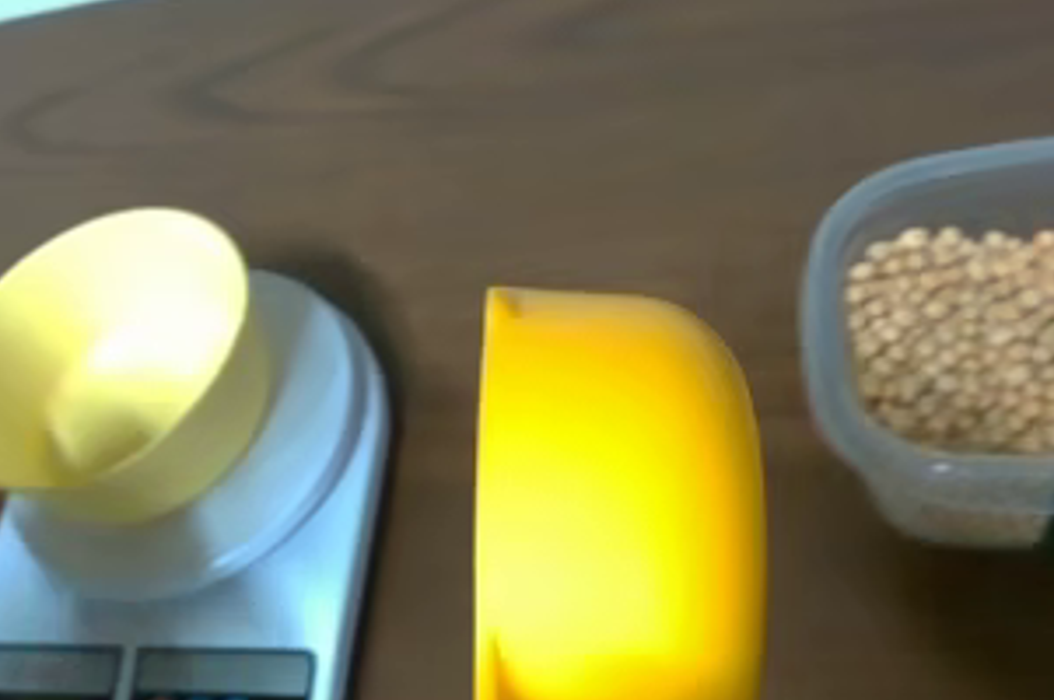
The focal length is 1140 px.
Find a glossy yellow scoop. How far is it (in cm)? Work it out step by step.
Pixel: (618, 530)
Endpoints: (477, 570), (765, 570)
Span in pixels = 765 − 477 = 288 px
Physical span ≈ 2.9 cm
Distance from the camera = focal length × physical span / span in pixels = 1140 × 2.9 / 288 = 11.5 cm
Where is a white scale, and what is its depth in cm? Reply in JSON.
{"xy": [159, 628], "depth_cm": 39.3}
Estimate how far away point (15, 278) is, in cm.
41.5
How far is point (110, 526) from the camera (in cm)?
39.2
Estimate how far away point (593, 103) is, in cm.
50.3
